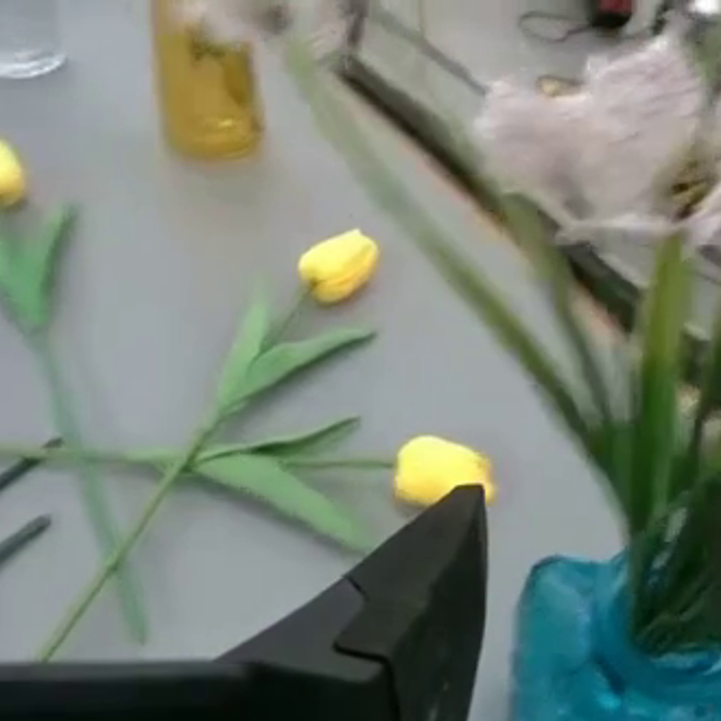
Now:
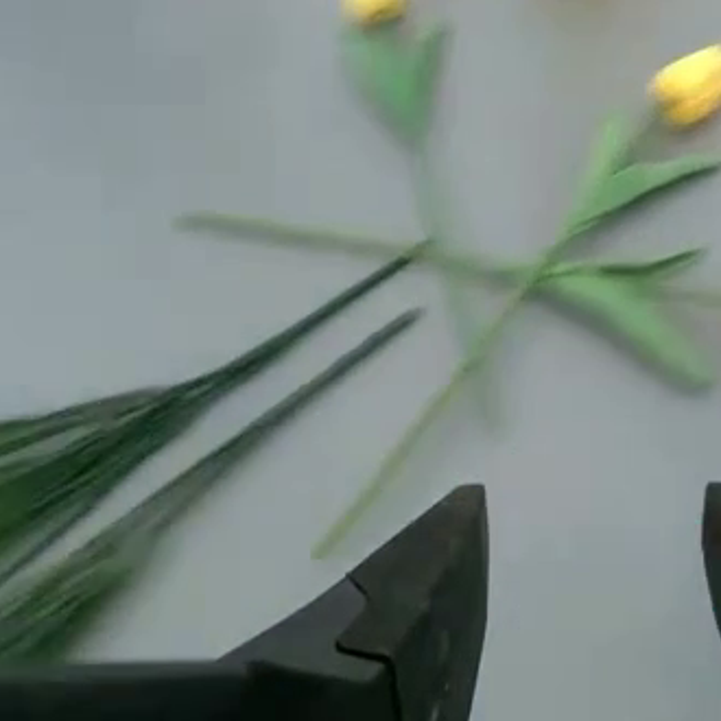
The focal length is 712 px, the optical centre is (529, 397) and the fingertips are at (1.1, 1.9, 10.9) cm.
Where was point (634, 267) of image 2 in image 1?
[290, 442]
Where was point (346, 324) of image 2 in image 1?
out of view
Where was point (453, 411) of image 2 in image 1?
[96, 614]
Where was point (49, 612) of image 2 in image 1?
out of view
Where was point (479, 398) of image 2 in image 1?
[124, 597]
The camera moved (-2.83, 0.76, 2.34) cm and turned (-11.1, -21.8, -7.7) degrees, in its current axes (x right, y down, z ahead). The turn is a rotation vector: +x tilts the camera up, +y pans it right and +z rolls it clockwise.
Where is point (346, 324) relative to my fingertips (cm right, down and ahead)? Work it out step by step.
Match in image 1: out of view, so can't triangulate
Depth by eye ~ 33.8 cm
Right of the camera = (x - centre x) * depth / focal length = (346 - 529) * 33.8 / 712 = -8.7 cm
Down from the camera = (y - centre y) * depth / focal length = (324 - 397) * 33.8 / 712 = -3.5 cm
Offset = (right, down, depth) - fingertips = (-8.7, -3.5, 33.8) - (1.1, 1.9, 10.9) = (-9.8, -5.4, 22.9) cm
Between the fingers? no
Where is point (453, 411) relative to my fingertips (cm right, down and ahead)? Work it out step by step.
Match in image 1: (96, 614)
Lens distortion: too large to triangulate
Depth by eye ~ 31.5 cm
Right of the camera = (x - centre x) * depth / focal length = (453 - 529) * 31.5 / 712 = -3.4 cm
Down from the camera = (y - centre y) * depth / focal length = (411 - 397) * 31.5 / 712 = 0.6 cm
Offset = (right, down, depth) - fingertips = (-3.4, 0.6, 31.5) - (1.1, 1.9, 10.9) = (-4.5, -1.3, 20.6) cm
Between the fingers? no
